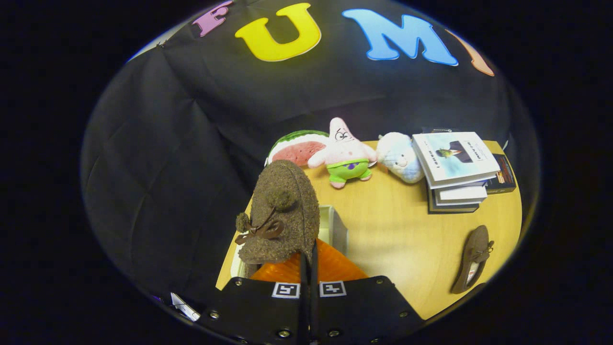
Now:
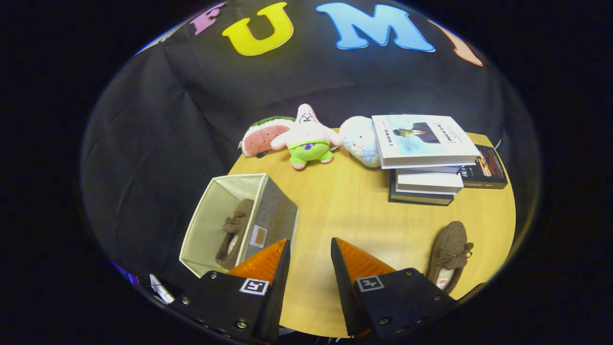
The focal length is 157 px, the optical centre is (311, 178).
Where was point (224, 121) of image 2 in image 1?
[240, 133]
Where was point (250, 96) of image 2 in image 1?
[272, 108]
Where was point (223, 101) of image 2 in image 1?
[240, 112]
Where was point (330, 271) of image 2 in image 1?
hidden
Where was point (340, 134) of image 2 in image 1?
[377, 151]
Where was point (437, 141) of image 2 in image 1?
[470, 160]
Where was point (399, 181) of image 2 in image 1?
[441, 197]
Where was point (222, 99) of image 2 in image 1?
[238, 111]
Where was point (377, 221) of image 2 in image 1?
[421, 232]
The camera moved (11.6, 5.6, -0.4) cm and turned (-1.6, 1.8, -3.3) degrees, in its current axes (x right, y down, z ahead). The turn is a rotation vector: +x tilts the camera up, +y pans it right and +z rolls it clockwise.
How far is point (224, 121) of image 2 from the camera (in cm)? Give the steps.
Same point in image 1: (240, 133)
Lens distortion: too large to triangulate
Estimated depth ≈ 78.5 cm
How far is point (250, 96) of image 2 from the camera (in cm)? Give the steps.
Same point in image 1: (272, 108)
Lens distortion: too large to triangulate
Estimated depth ≈ 60.2 cm
